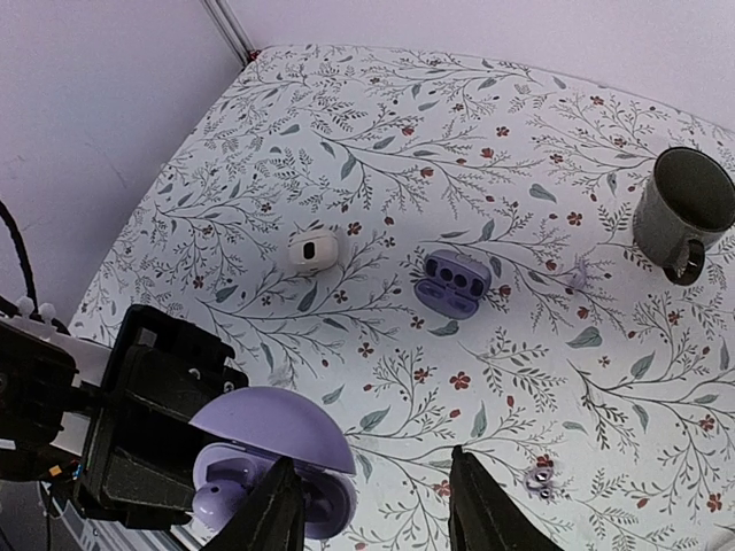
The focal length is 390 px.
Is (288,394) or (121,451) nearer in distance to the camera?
(288,394)

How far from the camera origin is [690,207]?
290 mm

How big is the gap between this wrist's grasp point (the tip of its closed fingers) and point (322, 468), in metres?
0.015

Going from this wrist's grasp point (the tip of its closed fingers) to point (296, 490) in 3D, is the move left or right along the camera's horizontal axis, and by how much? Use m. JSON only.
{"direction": "left", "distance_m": 0.020}

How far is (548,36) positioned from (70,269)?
82.2 cm

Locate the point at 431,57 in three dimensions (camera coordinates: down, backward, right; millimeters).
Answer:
(-321, -521, 93)

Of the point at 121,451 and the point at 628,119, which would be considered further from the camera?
the point at 628,119

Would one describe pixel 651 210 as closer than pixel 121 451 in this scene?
No

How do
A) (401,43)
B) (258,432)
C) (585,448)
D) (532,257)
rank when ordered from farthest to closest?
(401,43), (532,257), (585,448), (258,432)

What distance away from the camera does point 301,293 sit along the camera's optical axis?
0.410m

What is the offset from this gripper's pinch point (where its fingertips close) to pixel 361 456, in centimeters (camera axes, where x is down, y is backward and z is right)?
(11.1, -23.0, -0.9)

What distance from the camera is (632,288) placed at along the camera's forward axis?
0.315m

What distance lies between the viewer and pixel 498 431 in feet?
0.989

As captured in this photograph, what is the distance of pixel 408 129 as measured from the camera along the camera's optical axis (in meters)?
0.469

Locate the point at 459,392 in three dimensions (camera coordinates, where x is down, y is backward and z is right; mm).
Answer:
(104, -325, 79)

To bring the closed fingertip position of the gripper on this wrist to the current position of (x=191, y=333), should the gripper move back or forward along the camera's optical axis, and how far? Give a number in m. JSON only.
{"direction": "forward", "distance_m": 0.075}

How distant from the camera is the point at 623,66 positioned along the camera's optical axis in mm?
379

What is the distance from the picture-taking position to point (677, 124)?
0.367m

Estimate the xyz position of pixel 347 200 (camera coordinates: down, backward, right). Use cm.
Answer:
(-8.4, -44.6, -2.5)

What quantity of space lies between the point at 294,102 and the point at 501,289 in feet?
1.376

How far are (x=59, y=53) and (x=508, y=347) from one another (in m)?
0.719

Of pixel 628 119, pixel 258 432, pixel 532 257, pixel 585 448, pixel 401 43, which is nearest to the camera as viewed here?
pixel 258 432

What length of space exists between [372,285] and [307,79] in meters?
0.388

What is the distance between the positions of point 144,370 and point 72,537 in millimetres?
512

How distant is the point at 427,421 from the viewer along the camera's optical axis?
0.321 meters

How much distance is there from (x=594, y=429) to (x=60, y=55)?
81.8 cm

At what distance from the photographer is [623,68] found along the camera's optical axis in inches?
15.03
